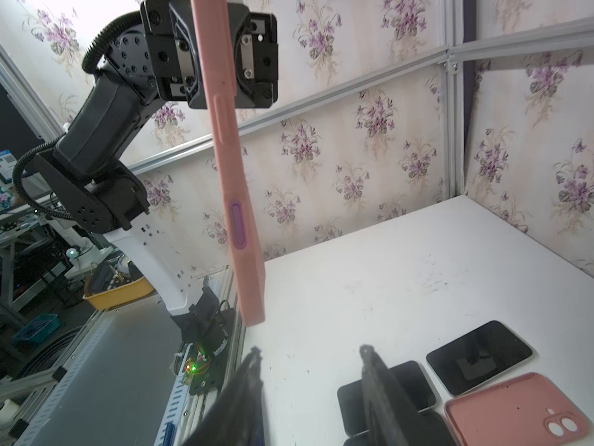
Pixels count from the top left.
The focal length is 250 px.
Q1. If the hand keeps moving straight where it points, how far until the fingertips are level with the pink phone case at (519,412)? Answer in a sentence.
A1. For the fingertips to be even with the pink phone case at (519,412), the arm must advance 0.14 m.

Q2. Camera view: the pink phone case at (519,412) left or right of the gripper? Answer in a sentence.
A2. To grasp the pink phone case at (519,412), the jaws have to slide right.

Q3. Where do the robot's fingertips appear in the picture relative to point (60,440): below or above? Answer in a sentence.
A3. The robot's fingertips appear above point (60,440) in the picture.

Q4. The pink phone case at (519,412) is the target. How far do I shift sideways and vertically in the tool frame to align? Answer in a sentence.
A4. To line the gripper up with the pink phone case at (519,412) in its own frame, it should move 0.29 m to the right and 0.28 m down.

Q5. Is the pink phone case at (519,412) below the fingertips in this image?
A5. Yes.

